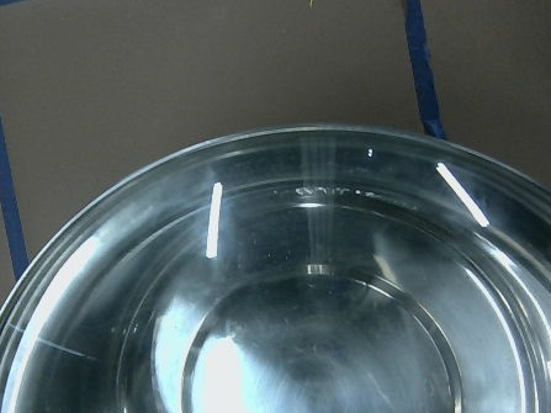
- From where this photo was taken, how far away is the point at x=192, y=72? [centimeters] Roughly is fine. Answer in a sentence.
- In this image, the depth of the point at x=192, y=72 is roughly 32 centimetres.
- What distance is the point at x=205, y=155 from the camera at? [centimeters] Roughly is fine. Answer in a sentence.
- In camera coordinates, the point at x=205, y=155 has a depth of 19 centimetres.
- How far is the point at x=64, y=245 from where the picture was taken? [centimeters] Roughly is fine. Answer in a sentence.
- Seen from the camera, the point at x=64, y=245 lies at a depth of 19 centimetres.
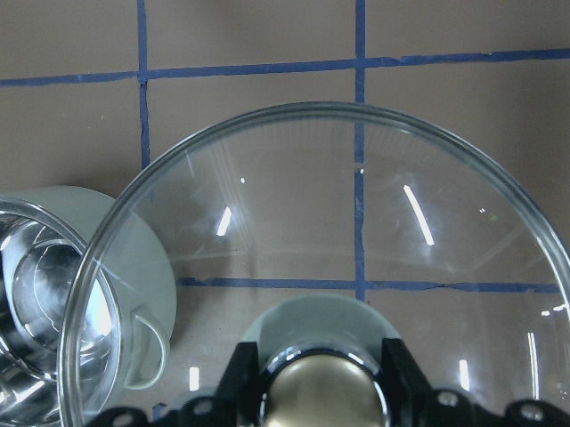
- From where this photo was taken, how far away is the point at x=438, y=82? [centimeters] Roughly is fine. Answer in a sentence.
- In this image, the depth of the point at x=438, y=82 is roughly 42 centimetres.
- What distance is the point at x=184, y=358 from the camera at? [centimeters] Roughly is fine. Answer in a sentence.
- In camera coordinates, the point at x=184, y=358 has a depth of 49 centimetres.
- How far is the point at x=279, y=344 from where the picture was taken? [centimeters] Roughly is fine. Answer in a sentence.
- Seen from the camera, the point at x=279, y=344 lies at a depth of 16 centimetres.
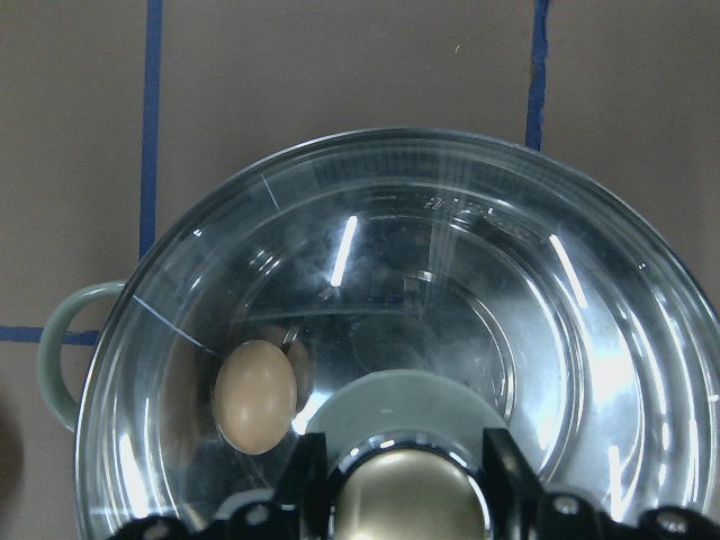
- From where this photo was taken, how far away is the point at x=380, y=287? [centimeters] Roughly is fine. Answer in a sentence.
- In this image, the depth of the point at x=380, y=287 is roughly 29 centimetres.
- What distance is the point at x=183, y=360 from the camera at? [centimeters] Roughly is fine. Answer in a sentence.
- In camera coordinates, the point at x=183, y=360 has a depth of 24 centimetres.
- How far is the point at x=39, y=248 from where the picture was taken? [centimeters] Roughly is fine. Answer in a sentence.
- Seen from the camera, the point at x=39, y=248 lies at a depth of 34 centimetres.
